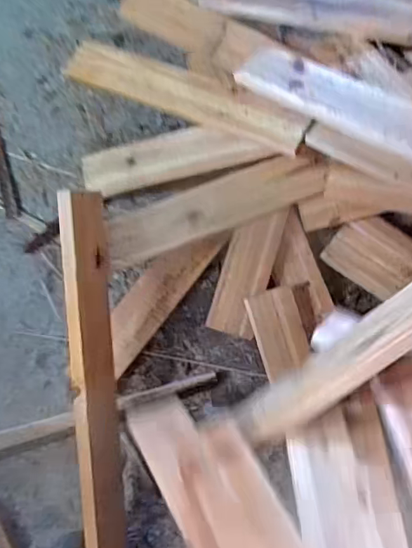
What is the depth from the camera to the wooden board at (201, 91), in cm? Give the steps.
Edge pixels: (73, 53), (302, 136)
True size parallel to the image plane ≈ 32.7 cm
Apparent size = √((302 − 73)² + (136 − 53)²) = 244 px
Focal length ≈ 500 px
Depth = focal length × true size ÷ apparent size = 500 × 32.7 ÷ 244 = 67.0 cm
